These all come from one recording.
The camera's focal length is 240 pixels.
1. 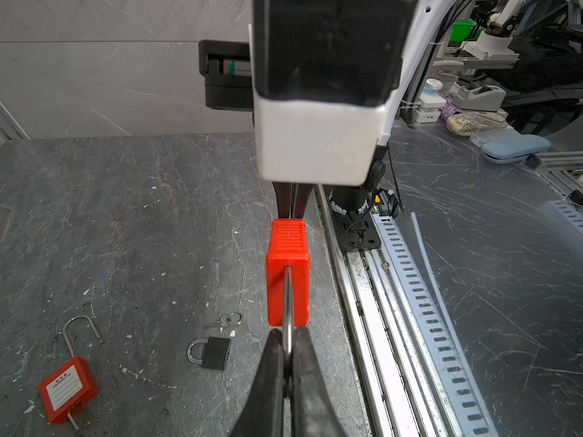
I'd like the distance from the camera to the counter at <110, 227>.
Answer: The counter at <110, 227> sits about 43.0 centimetres away.
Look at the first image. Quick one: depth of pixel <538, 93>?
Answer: Looks like 106.0 centimetres.
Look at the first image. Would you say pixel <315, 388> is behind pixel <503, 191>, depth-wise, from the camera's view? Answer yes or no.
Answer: no
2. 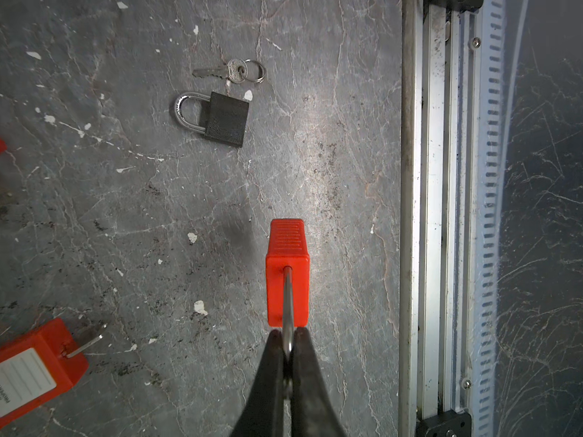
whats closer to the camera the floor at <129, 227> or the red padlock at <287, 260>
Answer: The red padlock is closer to the camera.
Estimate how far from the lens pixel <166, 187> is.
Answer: Close to 17.8 centimetres.
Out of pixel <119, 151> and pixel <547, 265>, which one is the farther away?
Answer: Pixel <547, 265>, it's more distant.
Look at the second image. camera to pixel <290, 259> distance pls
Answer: Looks like 11.2 centimetres.
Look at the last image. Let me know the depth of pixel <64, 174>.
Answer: 15.8 centimetres or so.
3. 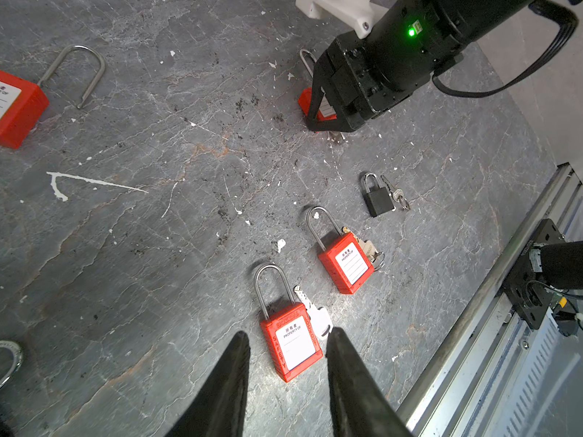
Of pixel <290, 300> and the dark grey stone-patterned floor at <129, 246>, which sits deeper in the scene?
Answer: That would be pixel <290, 300>.
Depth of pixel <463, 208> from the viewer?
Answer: Approximately 36.6 centimetres.
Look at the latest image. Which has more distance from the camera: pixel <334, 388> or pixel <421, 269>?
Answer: I think pixel <421, 269>.
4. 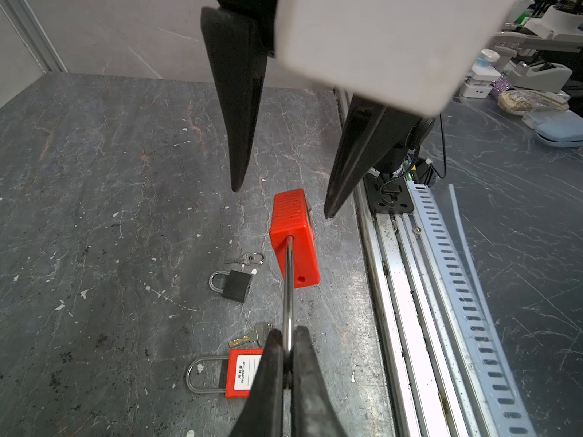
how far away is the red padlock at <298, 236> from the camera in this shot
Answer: I'd estimate 12.4 centimetres.
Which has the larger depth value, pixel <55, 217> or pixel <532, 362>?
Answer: The farther one is pixel <55, 217>.
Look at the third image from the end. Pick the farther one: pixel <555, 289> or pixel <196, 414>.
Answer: Pixel <555, 289> is farther.
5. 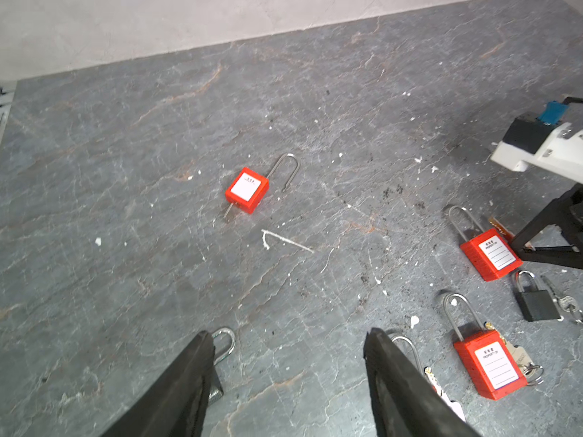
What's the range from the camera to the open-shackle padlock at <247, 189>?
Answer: 30.8 centimetres or so.
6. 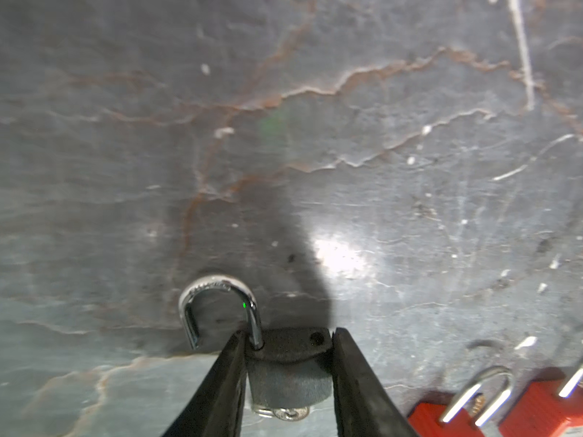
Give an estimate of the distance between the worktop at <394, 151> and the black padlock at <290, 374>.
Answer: approx 7.9 centimetres
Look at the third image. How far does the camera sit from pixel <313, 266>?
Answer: It's about 25.3 centimetres away.
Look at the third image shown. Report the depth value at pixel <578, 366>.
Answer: Roughly 37.4 centimetres.
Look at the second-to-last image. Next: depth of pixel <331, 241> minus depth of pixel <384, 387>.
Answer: Pixel <331, 241> is 22.1 centimetres farther back.
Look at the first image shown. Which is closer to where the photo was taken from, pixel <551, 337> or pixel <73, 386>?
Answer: Pixel <73, 386>, it seems.
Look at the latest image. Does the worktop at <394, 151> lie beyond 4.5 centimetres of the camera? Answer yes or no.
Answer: yes
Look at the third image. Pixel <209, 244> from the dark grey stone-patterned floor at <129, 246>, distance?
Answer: About 6.1 centimetres.
